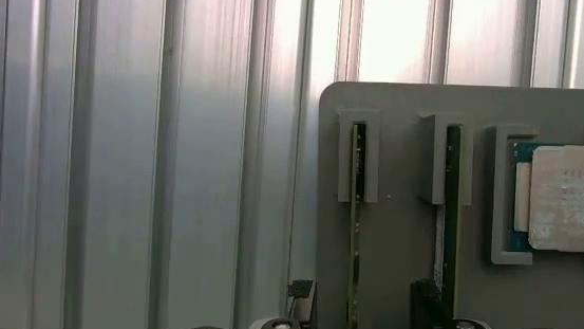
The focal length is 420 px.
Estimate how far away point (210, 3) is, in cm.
18.9
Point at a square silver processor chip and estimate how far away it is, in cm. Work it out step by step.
Location: (578, 182)
Edge pixels: (575, 250), (581, 146)
Span in pixels = √((581 - 575)² + (250 - 146)²) = 104 px
Physical span ≈ 4.3 cm
Distance = focal length · physical span / span in pixels = 420 · 4.3 / 104 = 17.4 cm
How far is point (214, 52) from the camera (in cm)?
18.9
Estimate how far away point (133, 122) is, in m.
0.190
